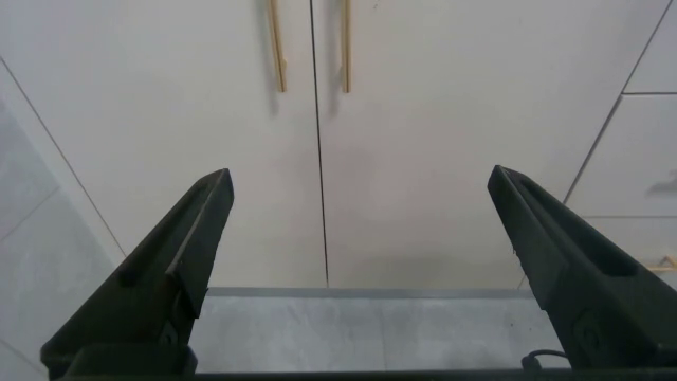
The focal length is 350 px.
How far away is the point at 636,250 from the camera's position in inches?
23.12

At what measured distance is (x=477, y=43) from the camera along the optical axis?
36.8 centimetres

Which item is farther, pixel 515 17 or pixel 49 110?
pixel 49 110

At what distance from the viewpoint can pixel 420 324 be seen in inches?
31.21

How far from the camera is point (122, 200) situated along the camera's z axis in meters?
0.523

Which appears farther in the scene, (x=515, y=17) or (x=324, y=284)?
(x=324, y=284)

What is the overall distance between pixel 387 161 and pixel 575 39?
24.6 centimetres

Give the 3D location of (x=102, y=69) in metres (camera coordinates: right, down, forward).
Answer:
(-0.268, -0.145, 0.390)

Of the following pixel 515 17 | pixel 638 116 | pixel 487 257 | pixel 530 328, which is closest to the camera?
pixel 515 17

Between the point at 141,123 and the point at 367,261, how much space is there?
41.5 centimetres

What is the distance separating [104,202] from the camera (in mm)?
526

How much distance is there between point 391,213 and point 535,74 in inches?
10.27

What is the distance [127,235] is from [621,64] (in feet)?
2.404

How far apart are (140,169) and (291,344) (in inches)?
19.48

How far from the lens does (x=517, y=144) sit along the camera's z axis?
0.449 meters

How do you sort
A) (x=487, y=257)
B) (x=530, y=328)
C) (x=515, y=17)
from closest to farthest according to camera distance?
(x=515, y=17)
(x=487, y=257)
(x=530, y=328)

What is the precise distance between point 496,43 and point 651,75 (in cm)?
18.9

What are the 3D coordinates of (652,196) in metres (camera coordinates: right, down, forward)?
(0.472, 0.001, 0.505)

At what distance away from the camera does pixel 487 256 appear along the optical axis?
0.600 metres

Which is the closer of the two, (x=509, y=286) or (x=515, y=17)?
(x=515, y=17)

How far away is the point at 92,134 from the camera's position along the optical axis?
0.447 meters

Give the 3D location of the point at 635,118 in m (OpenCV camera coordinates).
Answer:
(0.374, -0.097, 0.423)

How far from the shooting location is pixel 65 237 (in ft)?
1.827
